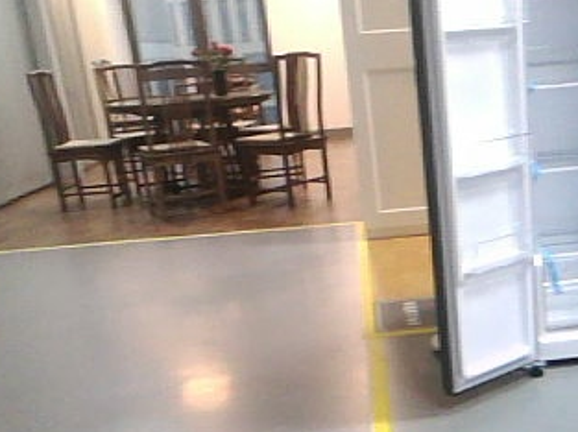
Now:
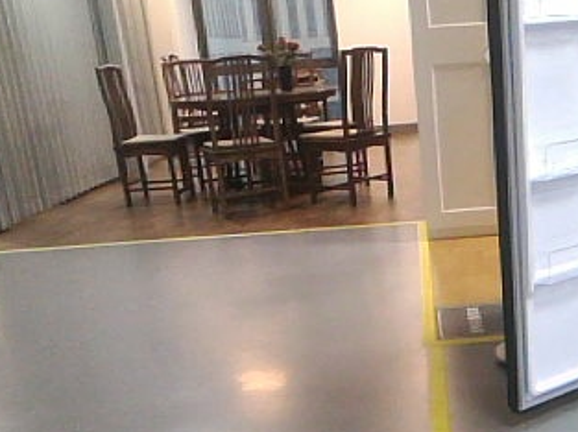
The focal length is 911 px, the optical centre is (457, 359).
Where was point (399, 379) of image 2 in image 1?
[339, 369]
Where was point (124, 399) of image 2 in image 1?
[68, 395]
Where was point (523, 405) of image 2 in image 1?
[457, 388]
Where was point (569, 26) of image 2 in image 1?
[488, 34]
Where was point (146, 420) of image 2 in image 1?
[92, 413]
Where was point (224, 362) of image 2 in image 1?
[166, 358]
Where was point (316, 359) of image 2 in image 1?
[258, 353]
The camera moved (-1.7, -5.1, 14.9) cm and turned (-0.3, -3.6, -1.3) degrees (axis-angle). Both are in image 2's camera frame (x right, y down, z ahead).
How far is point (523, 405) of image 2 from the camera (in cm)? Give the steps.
Match in image 1: (457, 388)
Lens distortion: small
Corrected for the turn = (457, 388) rotated by (0.3, 3.6, 1.3) degrees = (514, 384)
Shift in y = 384 - 405 = -21 px
Pixels from centre = 384 - 359 = 25 px
Depth = (focal length × move down - pixels from centre × move ahead) / shift = (911 × (-5.1) - 25 × 14.9) / (-21) = (-4646.1 - 372.5) / (-21) = -5018.6 / (-21) = 239.0 cm
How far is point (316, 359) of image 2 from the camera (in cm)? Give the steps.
Match in image 1: (258, 353)
Lens distortion: small
Corrected for the turn = (258, 353) rotated by (0.3, 3.6, 1.3) degrees = (317, 345)
Shift in y = 345 - 359 = -14 px
Pixels from centre = 345 - 359 = -14 px
Depth = (focal length × move down - pixels from centre × move ahead) / shift = (911 × (-5.1) - (-14) × 14.9) / (-14) = (-4646.1 - (-208.6)) / (-14) = -4437.5 / (-14) = 317.0 cm
